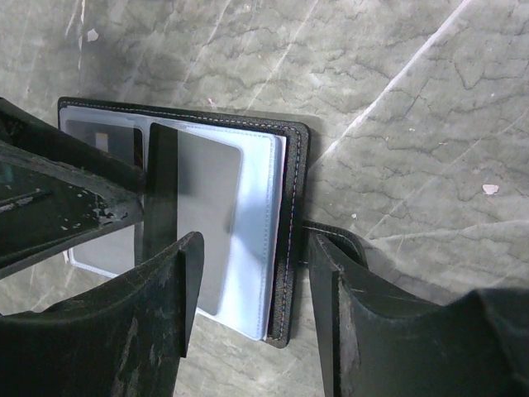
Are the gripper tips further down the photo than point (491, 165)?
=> Yes.
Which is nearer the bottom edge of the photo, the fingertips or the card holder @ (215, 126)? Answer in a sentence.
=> The fingertips are nearer the bottom of the photo than the card holder @ (215, 126).
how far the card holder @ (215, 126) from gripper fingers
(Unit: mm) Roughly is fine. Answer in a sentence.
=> It measures 53 mm.
